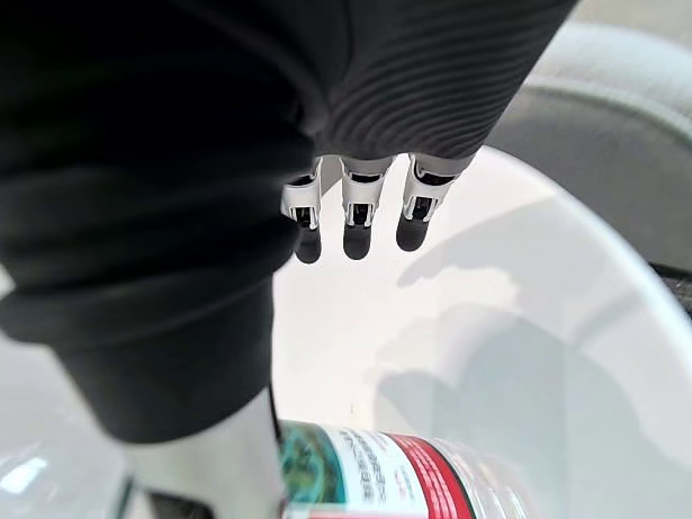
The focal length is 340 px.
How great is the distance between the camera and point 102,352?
5.1cm

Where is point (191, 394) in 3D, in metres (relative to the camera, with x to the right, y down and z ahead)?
(-0.026, 0.023, 0.057)

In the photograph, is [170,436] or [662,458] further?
[662,458]

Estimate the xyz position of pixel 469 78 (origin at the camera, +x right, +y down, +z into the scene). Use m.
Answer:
(0.022, -0.033, 0.063)

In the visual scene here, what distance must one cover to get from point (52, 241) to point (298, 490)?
87mm

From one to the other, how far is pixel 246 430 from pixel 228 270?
0.035m

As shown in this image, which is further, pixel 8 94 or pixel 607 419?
pixel 607 419

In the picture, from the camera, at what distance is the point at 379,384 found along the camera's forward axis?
0.259 meters

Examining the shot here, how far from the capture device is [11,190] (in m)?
0.042

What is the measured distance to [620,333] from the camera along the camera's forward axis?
0.470ft

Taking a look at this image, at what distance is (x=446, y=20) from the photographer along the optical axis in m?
0.051

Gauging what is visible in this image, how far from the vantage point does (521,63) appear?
6.3 cm

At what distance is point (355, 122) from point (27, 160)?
5.4 cm

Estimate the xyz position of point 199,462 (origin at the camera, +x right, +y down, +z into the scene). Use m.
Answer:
(-0.027, 0.037, 0.061)

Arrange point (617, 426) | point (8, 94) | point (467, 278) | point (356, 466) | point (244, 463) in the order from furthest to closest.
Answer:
point (467, 278) > point (617, 426) > point (356, 466) > point (244, 463) > point (8, 94)

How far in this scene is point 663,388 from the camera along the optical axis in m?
0.123

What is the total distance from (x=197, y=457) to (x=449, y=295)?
0.203 meters

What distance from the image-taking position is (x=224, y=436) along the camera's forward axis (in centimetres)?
6.2

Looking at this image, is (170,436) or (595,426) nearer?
(170,436)

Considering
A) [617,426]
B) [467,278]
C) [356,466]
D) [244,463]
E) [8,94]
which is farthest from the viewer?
[467,278]

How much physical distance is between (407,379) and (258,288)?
0.209m

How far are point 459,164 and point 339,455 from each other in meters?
0.096

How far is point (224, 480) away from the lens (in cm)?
6.4
